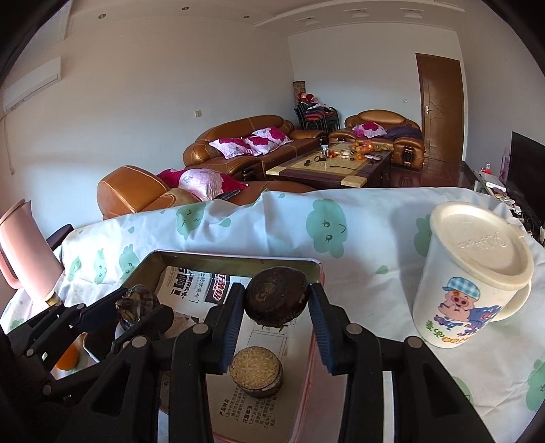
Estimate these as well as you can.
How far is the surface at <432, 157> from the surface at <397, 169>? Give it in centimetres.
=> 134.1 centimetres
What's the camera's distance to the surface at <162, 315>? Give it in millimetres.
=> 116 millimetres
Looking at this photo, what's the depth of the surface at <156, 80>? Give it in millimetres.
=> 1725 millimetres
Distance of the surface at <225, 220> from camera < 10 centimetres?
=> no
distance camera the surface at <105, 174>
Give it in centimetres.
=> 165.4 centimetres
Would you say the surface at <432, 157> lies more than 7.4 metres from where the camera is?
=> no
